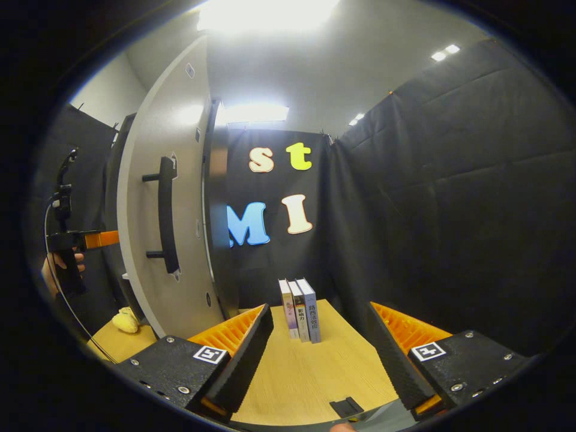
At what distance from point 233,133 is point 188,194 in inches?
46.18

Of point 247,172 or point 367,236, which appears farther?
point 247,172

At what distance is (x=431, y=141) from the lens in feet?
1.706

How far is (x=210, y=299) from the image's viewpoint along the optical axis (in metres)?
0.410

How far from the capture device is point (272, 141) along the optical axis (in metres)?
1.372

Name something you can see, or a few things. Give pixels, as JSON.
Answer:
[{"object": "tabletop", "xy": [304, 372]}]

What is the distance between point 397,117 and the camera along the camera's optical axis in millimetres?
683

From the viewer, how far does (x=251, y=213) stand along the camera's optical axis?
1.205m

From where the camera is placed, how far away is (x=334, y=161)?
4.367 ft

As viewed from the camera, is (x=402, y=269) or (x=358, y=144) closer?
(x=402, y=269)

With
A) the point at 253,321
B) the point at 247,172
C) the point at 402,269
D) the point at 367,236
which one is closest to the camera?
the point at 253,321

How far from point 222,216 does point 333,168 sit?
37.80 inches

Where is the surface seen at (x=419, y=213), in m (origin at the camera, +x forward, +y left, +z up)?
(0.627, -0.517, 0.015)

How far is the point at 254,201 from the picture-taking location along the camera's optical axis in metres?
1.227

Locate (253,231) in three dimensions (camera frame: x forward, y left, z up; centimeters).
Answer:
(117.8, 21.8, -10.7)

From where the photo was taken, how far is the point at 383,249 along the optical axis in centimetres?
84.9

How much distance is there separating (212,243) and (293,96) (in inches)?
111.21

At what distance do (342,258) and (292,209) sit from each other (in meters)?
0.479
